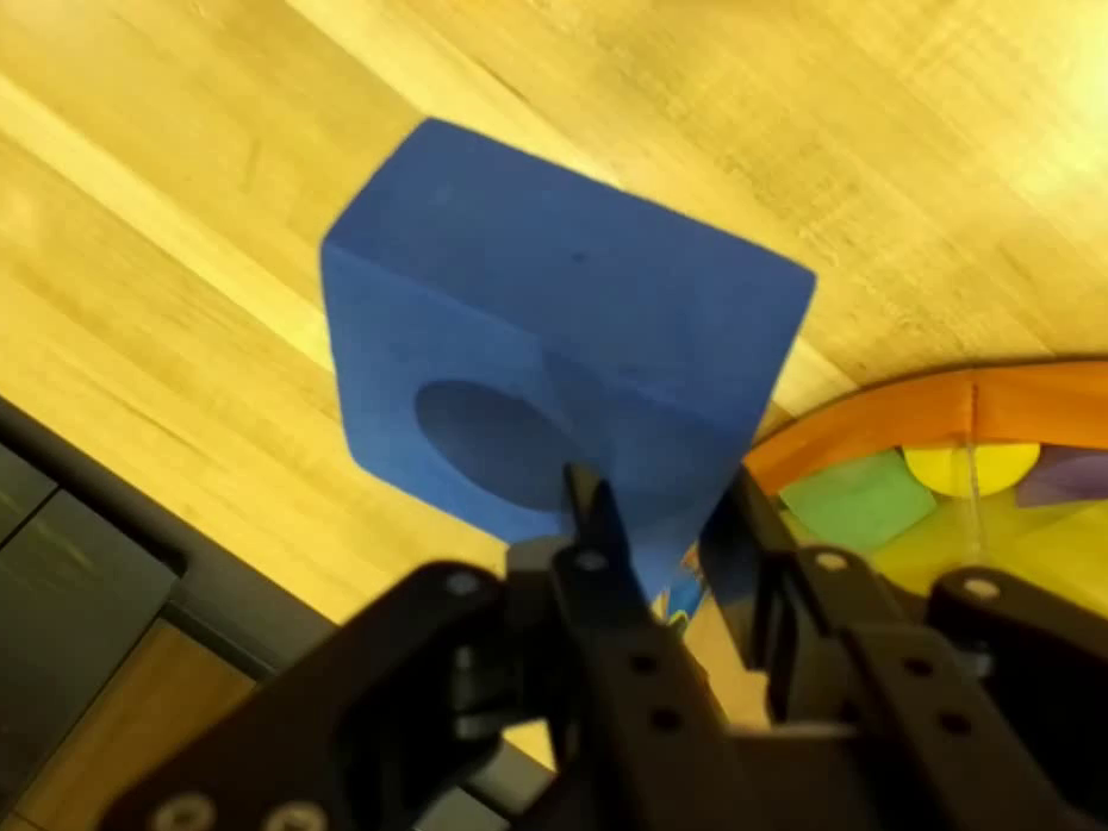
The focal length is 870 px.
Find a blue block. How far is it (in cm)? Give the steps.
Position in the image: (565, 325)
Edges: (322, 267), (750, 441)
Size in pixels = √((750 - 322)² + (441 - 267)²) = 462 px
Physical size ≈ 7.9 cm
Distance = focal length · physical size / size in pixels = 870 · 7.9 / 462 = 14.9 cm
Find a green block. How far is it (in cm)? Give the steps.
Position in the image: (861, 501)
Edges: (808, 529), (912, 477)
Size in pixels = √((912 - 808)² + (529 - 477)²) = 116 px
Physical size ≈ 3.6 cm
Distance = focal length · physical size / size in pixels = 870 · 3.6 / 116 = 27.0 cm
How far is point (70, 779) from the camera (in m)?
2.168
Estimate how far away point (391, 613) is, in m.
0.111
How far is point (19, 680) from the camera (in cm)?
211.9
